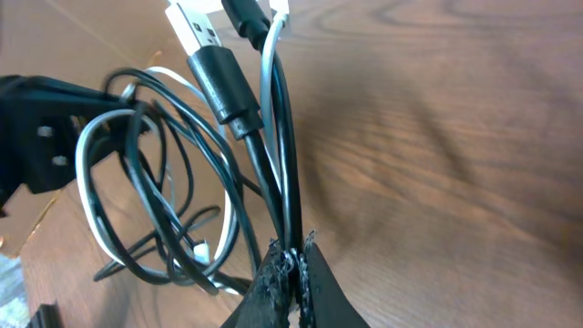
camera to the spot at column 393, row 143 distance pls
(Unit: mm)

299 millimetres

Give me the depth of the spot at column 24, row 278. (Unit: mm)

663 millimetres

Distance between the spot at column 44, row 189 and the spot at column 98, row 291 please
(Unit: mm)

367 millimetres

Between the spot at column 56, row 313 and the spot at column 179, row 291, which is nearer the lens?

the spot at column 179, row 291

